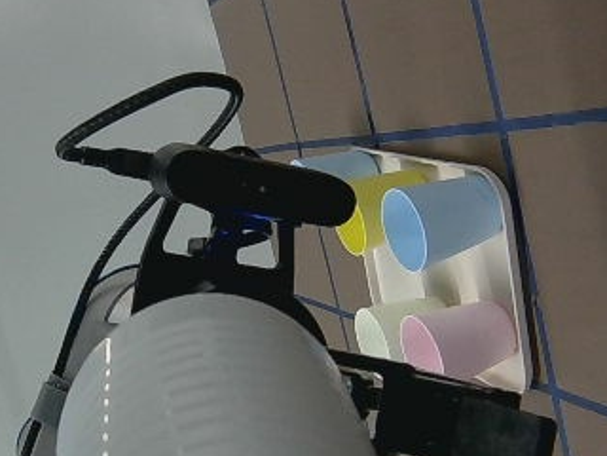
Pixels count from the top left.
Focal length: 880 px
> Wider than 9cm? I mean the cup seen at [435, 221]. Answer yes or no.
No
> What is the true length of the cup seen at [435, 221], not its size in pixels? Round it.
10cm
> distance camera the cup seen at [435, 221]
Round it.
74cm
